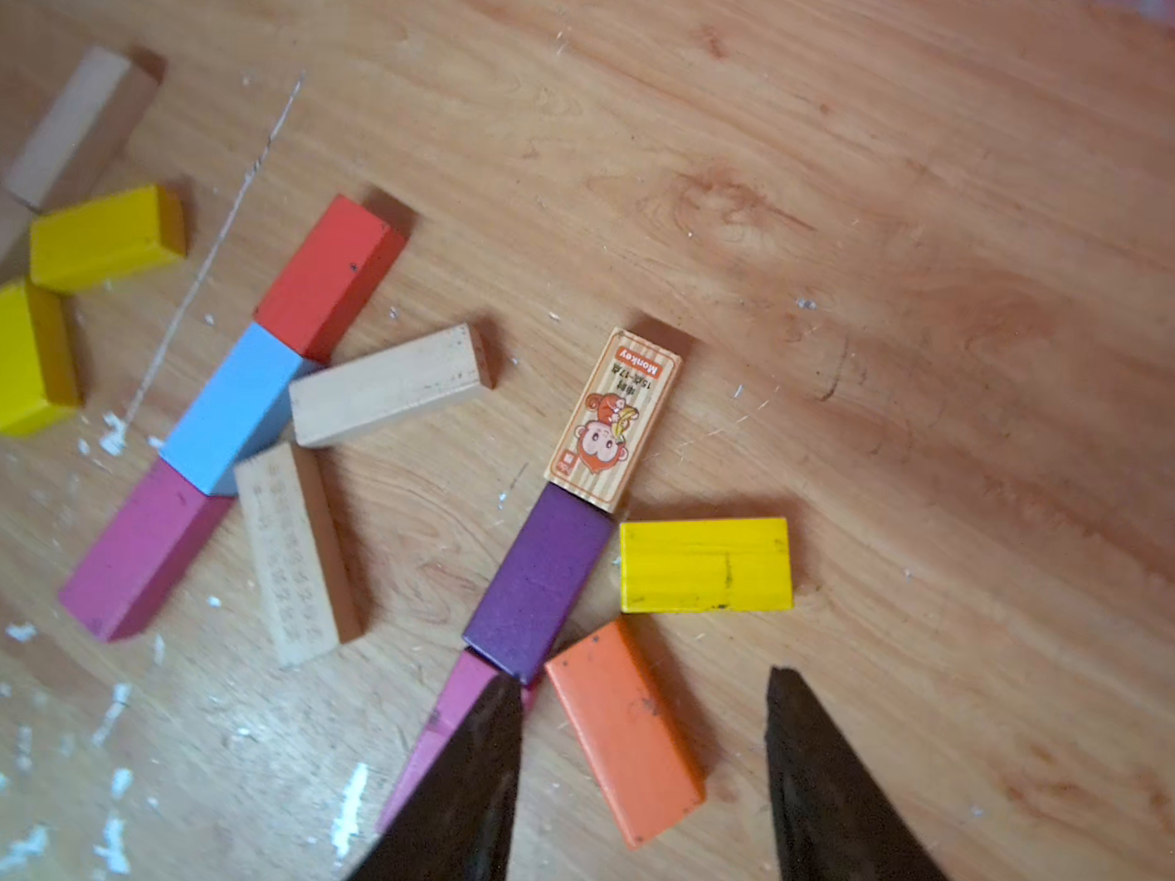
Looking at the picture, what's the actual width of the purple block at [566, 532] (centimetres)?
about 3 centimetres
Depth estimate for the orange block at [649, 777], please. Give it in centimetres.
about 19 centimetres
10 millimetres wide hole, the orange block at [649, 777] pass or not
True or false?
false
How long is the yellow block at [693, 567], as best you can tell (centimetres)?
about 6 centimetres
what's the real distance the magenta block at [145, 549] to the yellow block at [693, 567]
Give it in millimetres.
about 211 millimetres
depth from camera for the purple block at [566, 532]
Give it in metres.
about 0.20 metres
